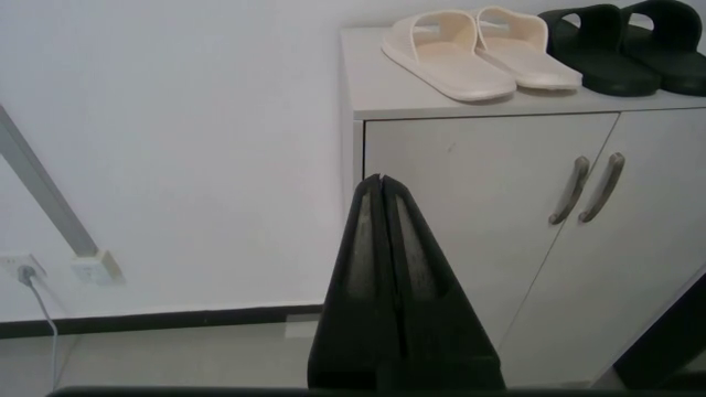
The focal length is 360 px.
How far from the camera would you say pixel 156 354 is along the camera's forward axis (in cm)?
77.4

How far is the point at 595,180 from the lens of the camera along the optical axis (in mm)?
335

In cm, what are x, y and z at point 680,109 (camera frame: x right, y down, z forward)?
(27.7, -7.8, 29.6)

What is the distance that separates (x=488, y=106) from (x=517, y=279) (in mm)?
242

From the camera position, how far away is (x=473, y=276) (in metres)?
0.412

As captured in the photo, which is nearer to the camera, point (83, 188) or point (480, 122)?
point (480, 122)

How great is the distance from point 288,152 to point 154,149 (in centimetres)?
20.1

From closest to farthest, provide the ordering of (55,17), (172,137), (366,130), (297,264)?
1. (366,130)
2. (55,17)
3. (172,137)
4. (297,264)

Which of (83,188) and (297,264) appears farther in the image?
(297,264)

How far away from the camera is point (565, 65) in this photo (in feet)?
1.074

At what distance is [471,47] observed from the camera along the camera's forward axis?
0.329m

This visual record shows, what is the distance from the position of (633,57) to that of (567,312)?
32.5 centimetres

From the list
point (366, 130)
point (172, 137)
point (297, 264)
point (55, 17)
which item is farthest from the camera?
point (297, 264)

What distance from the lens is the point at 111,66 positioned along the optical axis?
46.8 centimetres

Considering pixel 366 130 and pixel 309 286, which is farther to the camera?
pixel 309 286

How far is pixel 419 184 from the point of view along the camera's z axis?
31.5 centimetres

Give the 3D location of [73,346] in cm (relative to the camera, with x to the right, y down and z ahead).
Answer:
(-60.8, 31.6, 78.2)

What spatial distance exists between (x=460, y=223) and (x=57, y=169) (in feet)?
1.963

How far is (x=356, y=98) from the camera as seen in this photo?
0.281m

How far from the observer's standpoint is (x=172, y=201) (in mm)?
603

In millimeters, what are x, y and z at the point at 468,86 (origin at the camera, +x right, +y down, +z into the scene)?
(90, -89, 272)

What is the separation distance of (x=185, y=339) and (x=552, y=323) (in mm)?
730

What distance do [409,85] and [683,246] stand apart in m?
0.384
